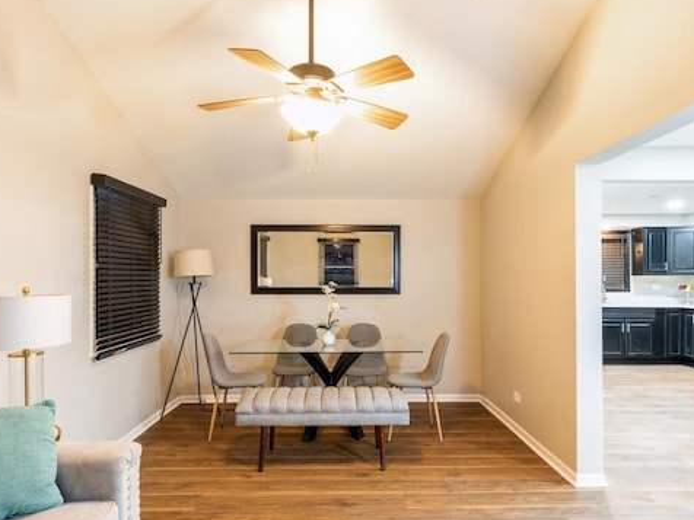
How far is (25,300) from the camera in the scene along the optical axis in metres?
1.71

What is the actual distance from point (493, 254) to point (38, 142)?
3736mm

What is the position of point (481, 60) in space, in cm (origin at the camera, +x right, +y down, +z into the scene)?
(93, -136, 279)

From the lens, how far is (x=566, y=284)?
269cm

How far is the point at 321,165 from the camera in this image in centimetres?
392

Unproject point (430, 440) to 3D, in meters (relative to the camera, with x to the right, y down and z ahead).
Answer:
(0.70, 1.51, 3.27)

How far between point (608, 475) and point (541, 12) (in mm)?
3035

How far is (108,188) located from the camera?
9.89 feet

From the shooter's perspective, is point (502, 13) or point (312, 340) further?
point (312, 340)

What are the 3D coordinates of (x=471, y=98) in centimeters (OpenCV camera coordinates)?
(96, -123, 312)

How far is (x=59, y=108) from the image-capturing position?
8.43 feet

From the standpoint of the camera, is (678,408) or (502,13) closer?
(502,13)

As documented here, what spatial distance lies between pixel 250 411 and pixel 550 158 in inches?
111

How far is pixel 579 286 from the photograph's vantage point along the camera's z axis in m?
2.57

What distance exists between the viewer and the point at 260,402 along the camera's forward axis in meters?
2.82

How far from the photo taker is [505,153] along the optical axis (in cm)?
374

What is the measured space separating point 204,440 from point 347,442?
1201mm

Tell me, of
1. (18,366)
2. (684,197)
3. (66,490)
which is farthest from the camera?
(684,197)

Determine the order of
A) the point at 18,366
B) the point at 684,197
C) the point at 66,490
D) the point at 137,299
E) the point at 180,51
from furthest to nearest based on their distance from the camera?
the point at 684,197
the point at 137,299
the point at 180,51
the point at 18,366
the point at 66,490

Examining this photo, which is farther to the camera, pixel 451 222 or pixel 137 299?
pixel 451 222

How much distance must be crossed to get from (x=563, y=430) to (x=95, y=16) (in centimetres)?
402

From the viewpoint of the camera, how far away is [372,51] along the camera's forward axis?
108 inches

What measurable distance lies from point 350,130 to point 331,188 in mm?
911
